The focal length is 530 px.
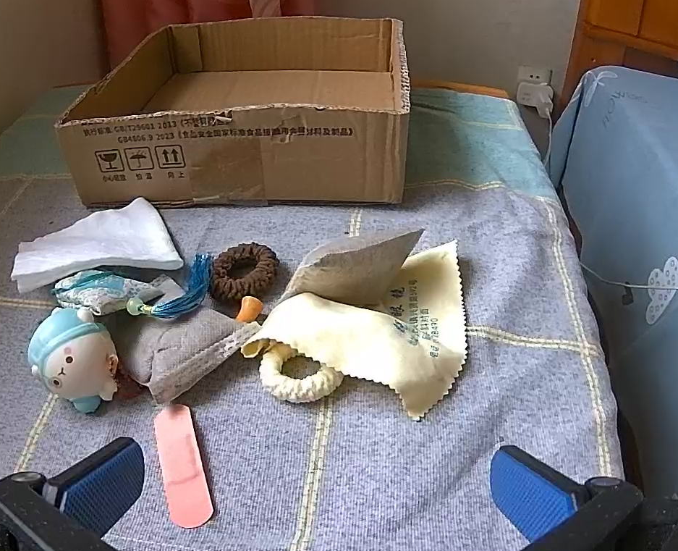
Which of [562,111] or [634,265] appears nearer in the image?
[634,265]

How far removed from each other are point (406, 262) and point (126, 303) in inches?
6.73

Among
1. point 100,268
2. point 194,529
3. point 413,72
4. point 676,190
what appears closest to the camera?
point 194,529

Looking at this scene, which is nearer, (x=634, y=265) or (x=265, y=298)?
(x=265, y=298)

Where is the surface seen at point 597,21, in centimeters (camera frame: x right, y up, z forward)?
(53.5, 53.6, 93.8)

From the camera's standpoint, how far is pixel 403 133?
13.73 inches

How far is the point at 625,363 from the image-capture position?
0.772 m

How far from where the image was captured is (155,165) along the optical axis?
1.209ft

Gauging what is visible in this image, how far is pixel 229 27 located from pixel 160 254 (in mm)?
321

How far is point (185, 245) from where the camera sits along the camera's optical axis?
0.361 metres

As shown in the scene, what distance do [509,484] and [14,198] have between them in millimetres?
460

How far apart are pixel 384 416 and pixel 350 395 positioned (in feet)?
0.073

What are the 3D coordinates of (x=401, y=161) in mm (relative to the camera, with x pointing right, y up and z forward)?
(43, 78, 360)

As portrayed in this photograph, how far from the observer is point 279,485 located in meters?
0.235

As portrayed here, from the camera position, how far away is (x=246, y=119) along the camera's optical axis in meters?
0.343

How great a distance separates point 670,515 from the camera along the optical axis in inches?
2.93

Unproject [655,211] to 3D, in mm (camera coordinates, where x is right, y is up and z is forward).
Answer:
(487, 108, 727)

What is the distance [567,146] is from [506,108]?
65.8 cm

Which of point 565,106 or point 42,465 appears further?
point 565,106

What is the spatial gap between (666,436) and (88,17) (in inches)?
42.04

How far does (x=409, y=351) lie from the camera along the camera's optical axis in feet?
0.862

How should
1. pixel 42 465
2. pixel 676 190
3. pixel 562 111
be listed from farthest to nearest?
pixel 562 111
pixel 676 190
pixel 42 465

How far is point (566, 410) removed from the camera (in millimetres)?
264
